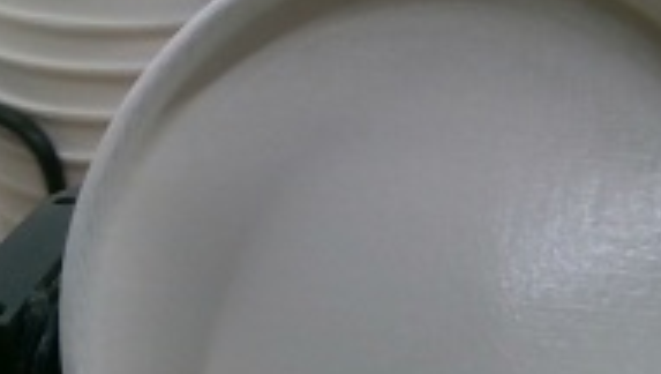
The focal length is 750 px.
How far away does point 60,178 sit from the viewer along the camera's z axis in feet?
0.74

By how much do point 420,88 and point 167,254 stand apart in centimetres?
3.1

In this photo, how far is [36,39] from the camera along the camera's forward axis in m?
0.21

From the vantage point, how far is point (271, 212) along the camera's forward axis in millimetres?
77

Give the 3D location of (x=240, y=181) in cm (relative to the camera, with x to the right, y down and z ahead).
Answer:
(-0.9, 0.0, 7.7)

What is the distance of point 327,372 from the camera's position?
7.6cm

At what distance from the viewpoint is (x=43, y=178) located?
22.9 centimetres

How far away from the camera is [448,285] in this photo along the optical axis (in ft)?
0.25

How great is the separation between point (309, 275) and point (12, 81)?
0.18 m

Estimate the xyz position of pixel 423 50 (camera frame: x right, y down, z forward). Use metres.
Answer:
(0.009, -0.014, 0.077)

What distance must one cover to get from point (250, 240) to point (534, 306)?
0.03 m

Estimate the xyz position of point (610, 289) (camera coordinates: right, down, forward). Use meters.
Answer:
(0.028, 0.010, 0.076)

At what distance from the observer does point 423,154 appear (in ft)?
0.25

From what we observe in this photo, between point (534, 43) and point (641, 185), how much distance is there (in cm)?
1.8

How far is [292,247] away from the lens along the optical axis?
7.7 cm

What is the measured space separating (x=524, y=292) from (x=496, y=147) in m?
0.01

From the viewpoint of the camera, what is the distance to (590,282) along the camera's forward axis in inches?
3.00
